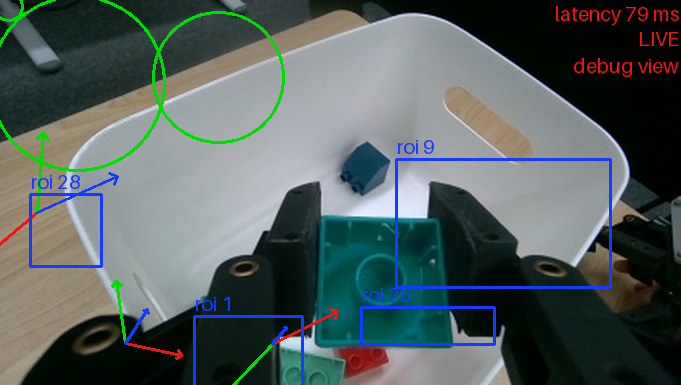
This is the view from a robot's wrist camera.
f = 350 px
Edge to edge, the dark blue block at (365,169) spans 1.7 inches.
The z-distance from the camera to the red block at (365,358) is 9.4 inches.
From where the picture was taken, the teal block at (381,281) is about 3.4 inches away.
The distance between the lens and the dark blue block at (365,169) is 12.5 inches.
